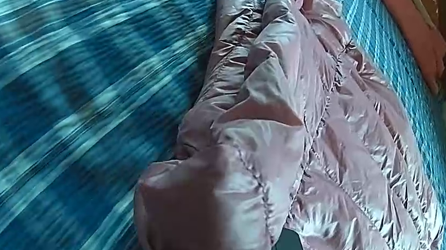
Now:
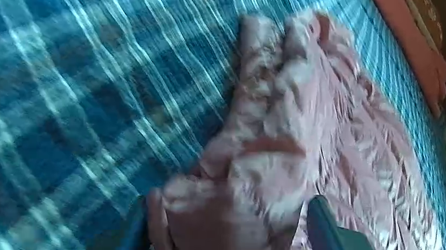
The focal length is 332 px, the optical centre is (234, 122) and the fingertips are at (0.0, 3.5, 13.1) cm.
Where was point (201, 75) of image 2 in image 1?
[146, 59]
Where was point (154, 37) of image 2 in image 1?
[87, 21]
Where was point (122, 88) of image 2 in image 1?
[42, 82]
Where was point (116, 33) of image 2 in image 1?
[38, 19]
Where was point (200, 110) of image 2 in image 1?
[143, 99]
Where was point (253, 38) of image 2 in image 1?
[229, 5]
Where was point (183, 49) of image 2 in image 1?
[124, 31]
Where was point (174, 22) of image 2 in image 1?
[114, 1]
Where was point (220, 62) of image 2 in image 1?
[171, 43]
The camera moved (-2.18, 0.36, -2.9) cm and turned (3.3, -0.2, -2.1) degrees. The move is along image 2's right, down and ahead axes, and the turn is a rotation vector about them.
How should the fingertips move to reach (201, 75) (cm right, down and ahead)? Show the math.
Match in image 1: (146, 59)
Lens distortion: small
Without the rotation = (146, 59) rotated by (-3.3, 0.2, 2.1) degrees = (150, 76)
Parallax in x = 150 - 201 = -51 px
Pixels from centre = 150 - 234 = -84 px
Depth = (focal length · move right - pixels from centre · move ahead) / parallax = (332 · (-2.18) - (-84) · (-2.9)) / (-51) = (-723.76 - 243.6) / (-51) = -967.36 / (-51) = 19.0 cm
Right of the camera = (x - centre x) · depth / focal length = (201 - 234) · 19.0 / 332 = -1.9 cm
Down from the camera = (y - centre y) · depth / focal length = (75 - 122) · 19.0 / 332 = -2.7 cm
From the fingertips = (right, down, depth) - fingertips = (-1.9, -2.7, 19.0) - (0.0, 3.5, 13.1) = (-1.9, -6.2, 5.9) cm
Between the fingers? no
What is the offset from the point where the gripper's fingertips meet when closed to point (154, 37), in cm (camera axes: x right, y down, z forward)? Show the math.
Match in image 1: (87, 21)
Lens distortion: too large to triangulate
Estimated depth ≈ 16.3 cm
Right of the camera ≈ -4.1 cm
Down from the camera ≈ -4.3 cm
From the fingertips = (right, down, depth) - fingertips = (-4.1, -4.3, 16.3) - (0.0, 3.5, 13.1) = (-4.1, -7.8, 3.2) cm
Between the fingers? no
